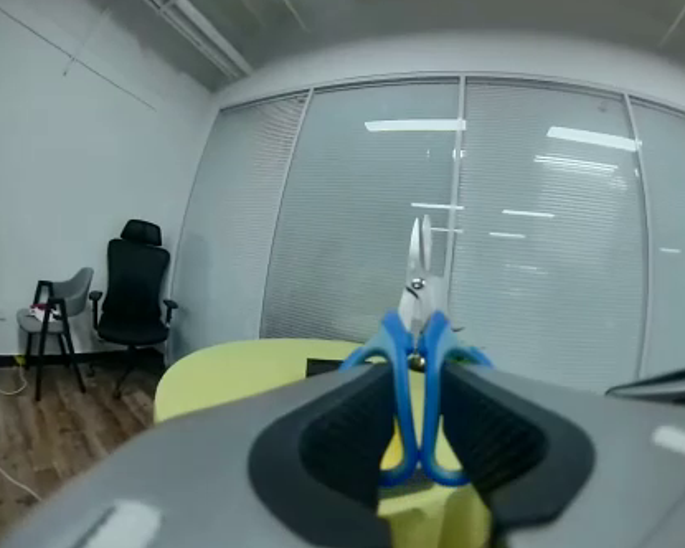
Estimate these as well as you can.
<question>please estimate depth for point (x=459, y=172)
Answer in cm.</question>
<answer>113.9</answer>
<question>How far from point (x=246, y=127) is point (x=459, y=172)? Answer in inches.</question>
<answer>68.0</answer>
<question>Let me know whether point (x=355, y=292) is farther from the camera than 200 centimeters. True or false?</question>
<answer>False.</answer>
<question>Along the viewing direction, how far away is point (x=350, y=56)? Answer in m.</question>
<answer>1.492</answer>
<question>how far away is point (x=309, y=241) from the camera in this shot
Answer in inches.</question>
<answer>58.8</answer>
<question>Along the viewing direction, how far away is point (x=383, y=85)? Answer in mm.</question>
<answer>1367</answer>
